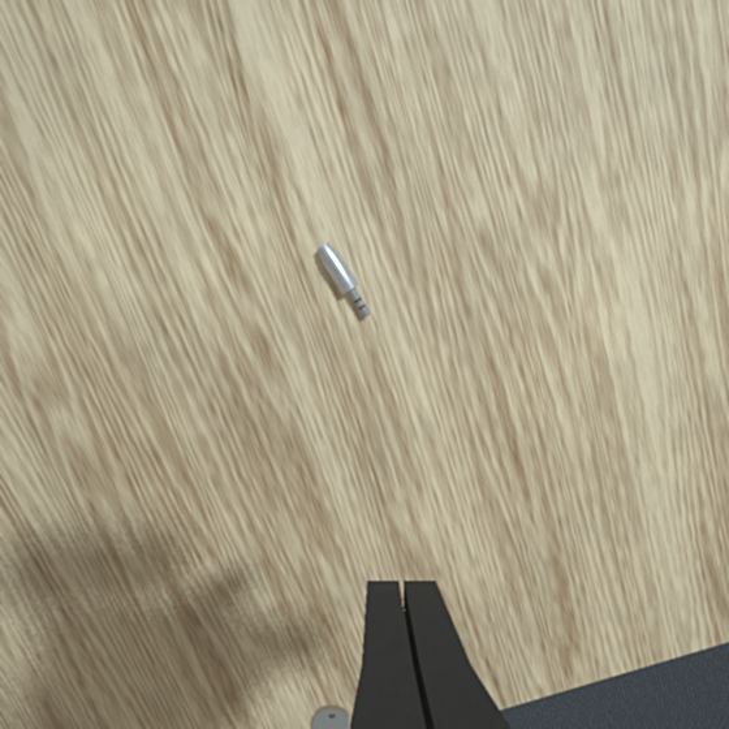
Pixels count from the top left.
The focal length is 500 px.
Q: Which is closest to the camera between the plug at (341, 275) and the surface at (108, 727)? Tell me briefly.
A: It looks like the plug at (341, 275) is nearer.
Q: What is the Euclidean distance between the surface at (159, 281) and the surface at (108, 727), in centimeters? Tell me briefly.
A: Around 24.5 centimeters, point to point.
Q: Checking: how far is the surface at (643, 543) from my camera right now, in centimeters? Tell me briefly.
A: It's about 26.4 centimeters away.
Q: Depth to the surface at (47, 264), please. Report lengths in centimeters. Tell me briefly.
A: Approximately 21.9 centimeters.
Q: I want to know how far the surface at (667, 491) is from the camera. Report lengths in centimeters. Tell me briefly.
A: Estimated at 25.7 centimeters.
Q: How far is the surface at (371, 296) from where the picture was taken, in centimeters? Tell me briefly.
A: Looks like 22.8 centimeters.
